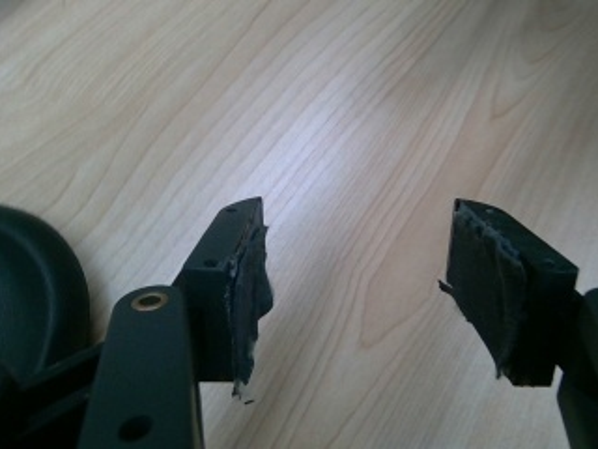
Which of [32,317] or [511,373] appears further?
[32,317]

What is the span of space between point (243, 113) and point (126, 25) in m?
0.074

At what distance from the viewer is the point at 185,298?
7.3cm

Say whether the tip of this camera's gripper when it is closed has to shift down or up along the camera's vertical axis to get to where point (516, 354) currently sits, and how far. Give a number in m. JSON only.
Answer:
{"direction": "down", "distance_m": 0.023}

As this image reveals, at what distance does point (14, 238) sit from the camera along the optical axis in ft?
0.436

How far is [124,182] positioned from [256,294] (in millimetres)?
93

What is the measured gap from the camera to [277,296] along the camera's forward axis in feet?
0.495

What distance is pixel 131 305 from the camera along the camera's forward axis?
7.0cm

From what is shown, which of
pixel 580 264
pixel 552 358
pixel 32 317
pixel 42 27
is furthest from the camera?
pixel 42 27

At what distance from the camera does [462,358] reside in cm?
14.7

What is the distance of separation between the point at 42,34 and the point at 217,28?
0.257ft

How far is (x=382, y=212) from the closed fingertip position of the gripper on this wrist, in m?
0.060

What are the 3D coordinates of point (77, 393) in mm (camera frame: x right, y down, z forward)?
(-35, 26, 65)

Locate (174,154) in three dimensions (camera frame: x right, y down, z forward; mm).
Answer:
(-51, -29, 170)

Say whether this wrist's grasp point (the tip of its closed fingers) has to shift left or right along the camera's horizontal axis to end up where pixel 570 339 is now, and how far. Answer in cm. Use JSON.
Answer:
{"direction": "right", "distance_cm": 3.4}

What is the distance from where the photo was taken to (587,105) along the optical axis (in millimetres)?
200

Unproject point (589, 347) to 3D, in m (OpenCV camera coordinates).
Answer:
(0.047, 0.020, 0.063)

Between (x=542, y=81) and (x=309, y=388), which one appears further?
(x=542, y=81)

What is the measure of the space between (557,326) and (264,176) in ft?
0.400

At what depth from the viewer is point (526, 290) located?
0.071m

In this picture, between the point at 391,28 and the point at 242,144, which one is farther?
the point at 391,28

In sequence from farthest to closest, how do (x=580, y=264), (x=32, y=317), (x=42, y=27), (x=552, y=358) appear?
1. (x=42, y=27)
2. (x=580, y=264)
3. (x=32, y=317)
4. (x=552, y=358)

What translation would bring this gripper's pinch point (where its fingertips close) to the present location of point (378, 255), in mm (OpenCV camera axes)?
(16, 10, 49)

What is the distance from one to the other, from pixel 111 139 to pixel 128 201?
1.18 inches

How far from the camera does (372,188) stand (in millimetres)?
172

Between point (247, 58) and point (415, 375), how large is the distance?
0.512 ft

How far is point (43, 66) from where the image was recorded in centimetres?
18.2
